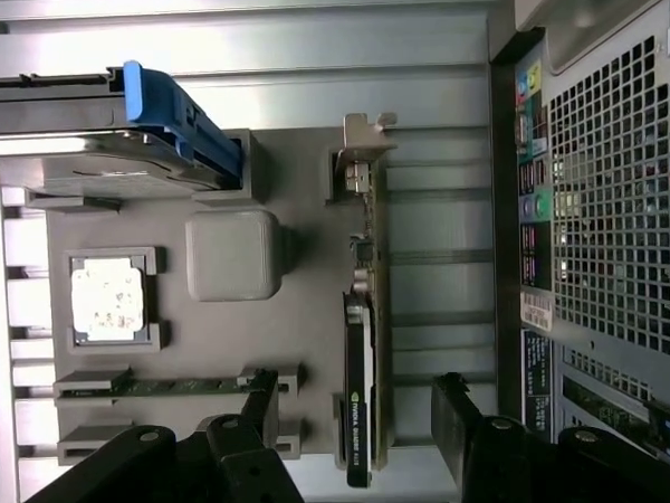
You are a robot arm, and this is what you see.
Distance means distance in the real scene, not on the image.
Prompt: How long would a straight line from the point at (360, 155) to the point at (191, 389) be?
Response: 17.7 cm

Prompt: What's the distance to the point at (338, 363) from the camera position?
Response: 28.3 cm

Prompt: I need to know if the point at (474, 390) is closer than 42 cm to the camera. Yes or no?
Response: Yes

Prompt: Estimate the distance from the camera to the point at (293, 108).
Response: 28.3 cm

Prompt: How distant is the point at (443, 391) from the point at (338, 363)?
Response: 15.7 cm

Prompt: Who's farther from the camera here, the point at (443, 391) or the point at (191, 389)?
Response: The point at (191, 389)

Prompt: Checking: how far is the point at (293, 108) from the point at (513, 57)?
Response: 13.6 cm

